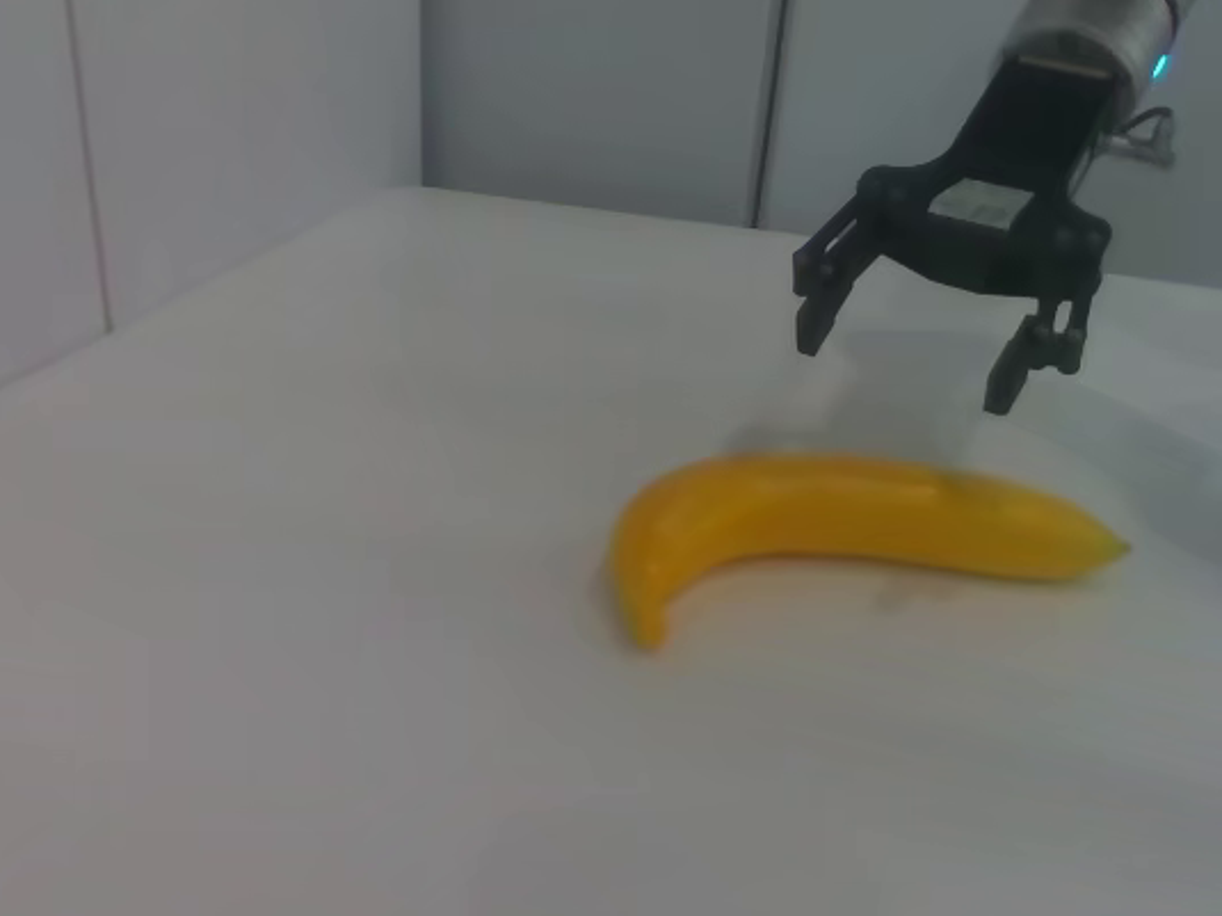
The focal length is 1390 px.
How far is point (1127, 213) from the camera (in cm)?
81.8
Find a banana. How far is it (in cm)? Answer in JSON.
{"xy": [711, 515], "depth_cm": 47.2}
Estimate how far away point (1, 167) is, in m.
0.60
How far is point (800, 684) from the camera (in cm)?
43.1
